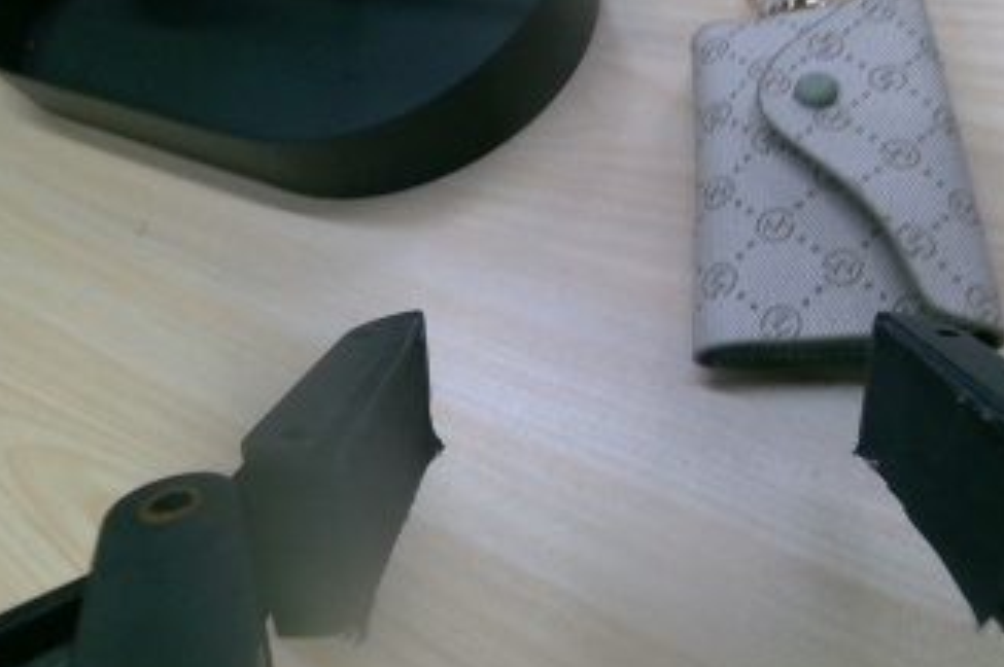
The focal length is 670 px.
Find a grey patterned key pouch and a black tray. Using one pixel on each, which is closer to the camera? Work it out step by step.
Grey patterned key pouch: at (838, 233), depth ≈ 15.0 cm
Black tray: at (332, 66), depth ≈ 25.1 cm
Depths: 15.0 < 25.1
Closer to the camera: grey patterned key pouch
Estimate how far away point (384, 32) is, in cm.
25.3
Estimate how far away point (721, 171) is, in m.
0.167
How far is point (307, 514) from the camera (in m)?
0.066
